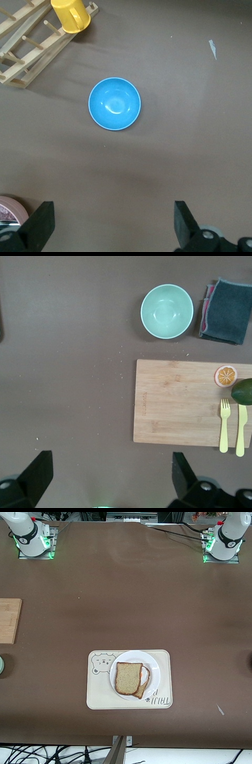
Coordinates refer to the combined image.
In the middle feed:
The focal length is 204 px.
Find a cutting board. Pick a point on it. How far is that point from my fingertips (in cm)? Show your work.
Where the fingertips would meet: at (114, 456), depth ≈ 16.4 cm
Cutting board: at (179, 403), depth ≈ 54.7 cm
Forward = object depth - fingertip depth = 54.7 - 16.4 = 38.3 cm
Right of the fingertips ≈ 14.9 cm
Down from the fingertips ≈ -0.5 cm
Total distance = √(forward² + right² + down²) = √(38.3² + 14.9² + (-0.5)²) = 41.1 cm
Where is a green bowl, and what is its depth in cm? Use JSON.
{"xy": [167, 311], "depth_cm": 49.6}
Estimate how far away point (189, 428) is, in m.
0.563
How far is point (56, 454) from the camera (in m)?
0.621
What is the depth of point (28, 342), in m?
0.548
